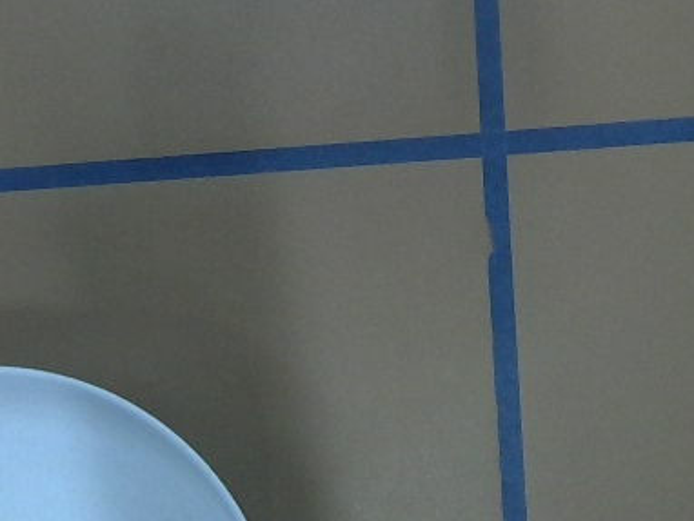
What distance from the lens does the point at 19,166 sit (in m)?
0.353

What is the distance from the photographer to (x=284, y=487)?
35.9 cm

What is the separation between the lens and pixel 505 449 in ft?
1.168

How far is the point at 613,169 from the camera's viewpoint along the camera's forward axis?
34.9 centimetres

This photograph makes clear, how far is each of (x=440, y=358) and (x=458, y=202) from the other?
2.59 inches

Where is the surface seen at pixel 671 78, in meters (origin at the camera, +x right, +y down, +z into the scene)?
(0.132, -0.074, 0.346)

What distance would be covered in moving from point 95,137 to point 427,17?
0.148m

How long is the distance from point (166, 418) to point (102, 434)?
0.027 metres

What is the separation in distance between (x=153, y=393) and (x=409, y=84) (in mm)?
170

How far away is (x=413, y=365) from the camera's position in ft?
1.165

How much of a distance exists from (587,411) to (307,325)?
0.397 feet

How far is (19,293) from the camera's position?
0.357 m

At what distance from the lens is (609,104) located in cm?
34.7

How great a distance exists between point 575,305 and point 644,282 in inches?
1.16

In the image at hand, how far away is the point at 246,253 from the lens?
0.354 m

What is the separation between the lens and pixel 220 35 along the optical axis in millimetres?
349

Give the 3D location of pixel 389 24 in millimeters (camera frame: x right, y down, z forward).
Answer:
(18, -98, 347)

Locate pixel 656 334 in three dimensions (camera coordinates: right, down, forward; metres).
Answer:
(0.127, 0.030, 0.352)
